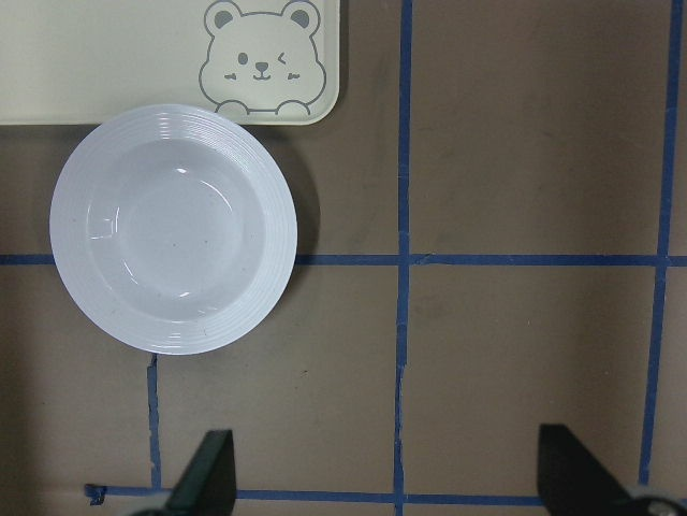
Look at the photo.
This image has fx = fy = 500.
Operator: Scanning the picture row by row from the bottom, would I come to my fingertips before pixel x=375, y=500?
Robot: No.
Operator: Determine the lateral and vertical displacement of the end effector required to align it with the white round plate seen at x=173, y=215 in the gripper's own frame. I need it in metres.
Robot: You'd move 0.176 metres left and 0.069 metres up.
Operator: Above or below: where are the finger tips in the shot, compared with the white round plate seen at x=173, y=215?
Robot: The finger tips appear below the white round plate seen at x=173, y=215 in the shot.
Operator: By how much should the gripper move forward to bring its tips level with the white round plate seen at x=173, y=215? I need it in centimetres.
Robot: 31.6 centimetres from the fingertips.
